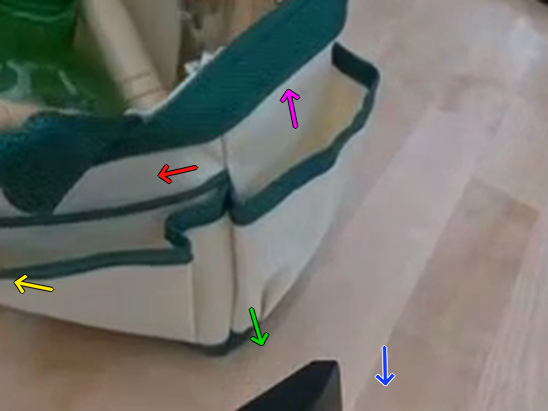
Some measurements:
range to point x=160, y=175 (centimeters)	21.4
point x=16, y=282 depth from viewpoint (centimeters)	22.5
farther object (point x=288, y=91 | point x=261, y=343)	point x=261, y=343
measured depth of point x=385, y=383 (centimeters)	31.1
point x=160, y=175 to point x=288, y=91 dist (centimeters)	4.6
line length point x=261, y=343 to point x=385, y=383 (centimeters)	5.7
